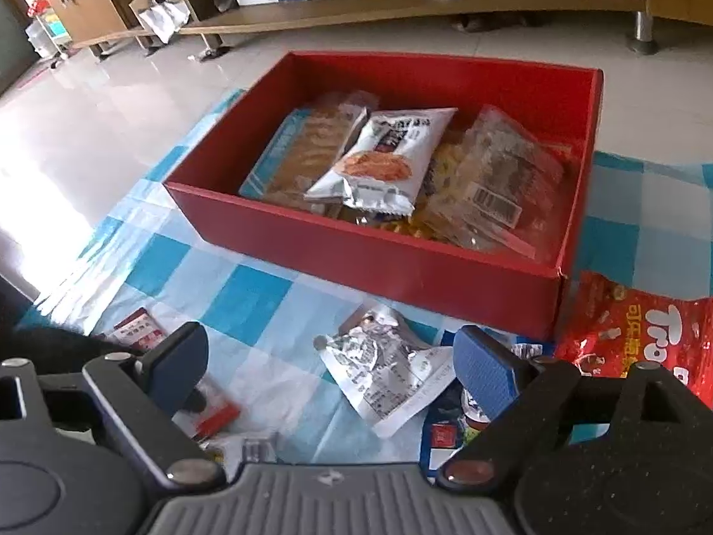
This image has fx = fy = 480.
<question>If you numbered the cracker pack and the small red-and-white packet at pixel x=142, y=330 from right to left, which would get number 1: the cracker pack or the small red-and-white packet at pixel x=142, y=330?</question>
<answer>the cracker pack</answer>
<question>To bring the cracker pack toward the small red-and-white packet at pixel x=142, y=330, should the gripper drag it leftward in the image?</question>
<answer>yes</answer>
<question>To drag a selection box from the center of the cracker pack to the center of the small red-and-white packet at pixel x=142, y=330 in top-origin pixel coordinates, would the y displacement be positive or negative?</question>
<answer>positive</answer>
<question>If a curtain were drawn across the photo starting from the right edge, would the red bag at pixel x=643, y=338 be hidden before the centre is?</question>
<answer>yes</answer>
